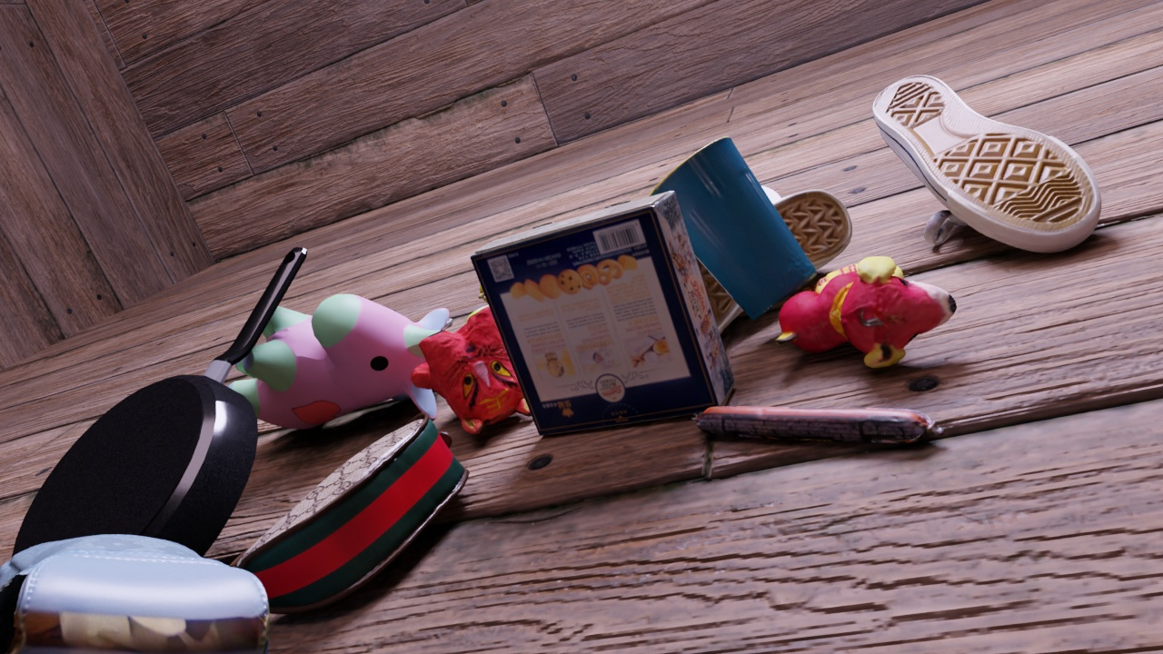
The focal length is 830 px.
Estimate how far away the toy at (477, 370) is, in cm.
68.8
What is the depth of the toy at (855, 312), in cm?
56.0
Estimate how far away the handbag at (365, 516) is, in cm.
54.8
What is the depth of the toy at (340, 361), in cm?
77.7
